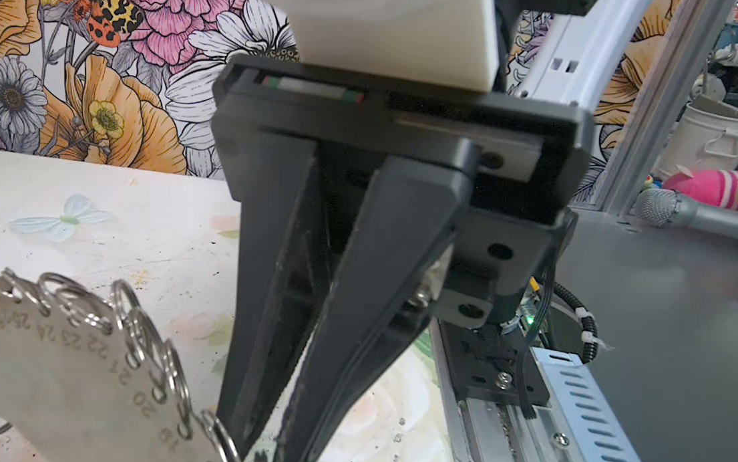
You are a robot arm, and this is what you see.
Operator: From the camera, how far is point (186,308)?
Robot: 39 cm
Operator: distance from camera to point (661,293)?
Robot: 57 cm
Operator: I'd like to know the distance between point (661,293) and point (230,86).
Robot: 56 cm
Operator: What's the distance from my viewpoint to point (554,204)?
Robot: 13 cm
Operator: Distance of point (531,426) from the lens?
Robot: 37 cm
